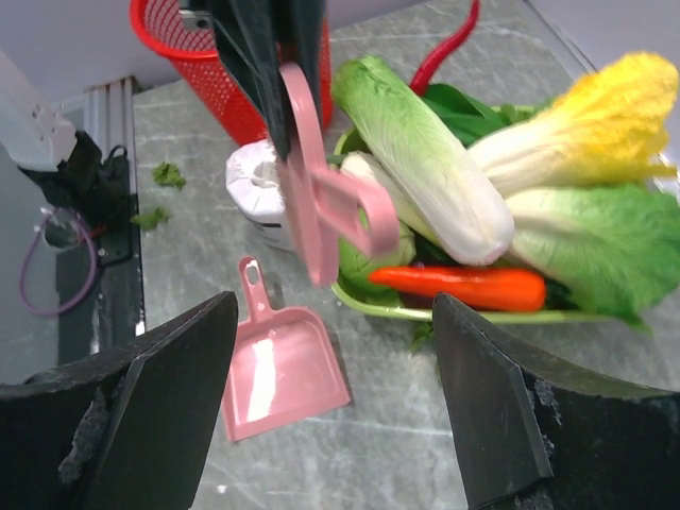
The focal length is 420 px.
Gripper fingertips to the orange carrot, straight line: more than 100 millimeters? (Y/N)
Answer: Y
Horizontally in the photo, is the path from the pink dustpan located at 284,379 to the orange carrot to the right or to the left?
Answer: right
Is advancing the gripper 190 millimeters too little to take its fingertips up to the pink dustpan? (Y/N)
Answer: N
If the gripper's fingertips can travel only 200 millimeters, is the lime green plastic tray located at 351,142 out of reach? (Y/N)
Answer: Y
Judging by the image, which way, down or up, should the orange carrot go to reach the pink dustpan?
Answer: down
